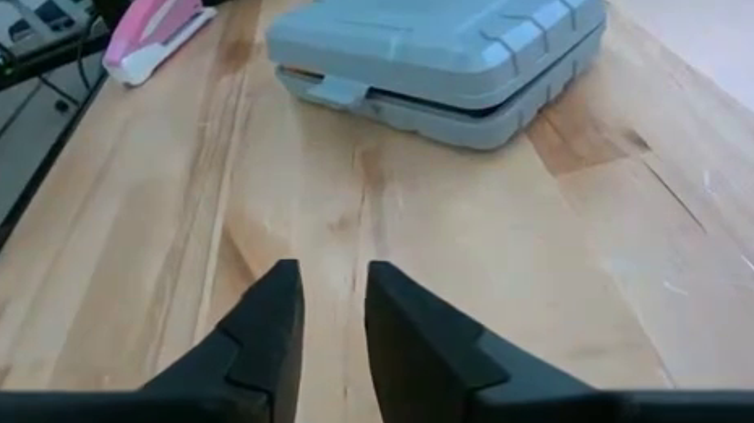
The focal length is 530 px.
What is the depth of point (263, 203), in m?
0.33
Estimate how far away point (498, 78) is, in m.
0.26
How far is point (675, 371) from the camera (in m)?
0.17
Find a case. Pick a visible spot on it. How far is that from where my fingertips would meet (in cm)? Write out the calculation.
Where the fingertips would meet: at (352, 290), depth ≈ 10.9 cm
Case: at (438, 52), depth ≈ 27.1 cm
Ahead = object depth - fingertip depth = 27.1 - 10.9 = 16.2 cm
Right of the fingertips ≈ 6.0 cm
Down from the fingertips ≈ -9.4 cm
Distance = sqrt(ahead^2 + right^2 + down^2) = sqrt(16.2^2 + 6.0^2 + (-9.4)^2) = 19.7 cm
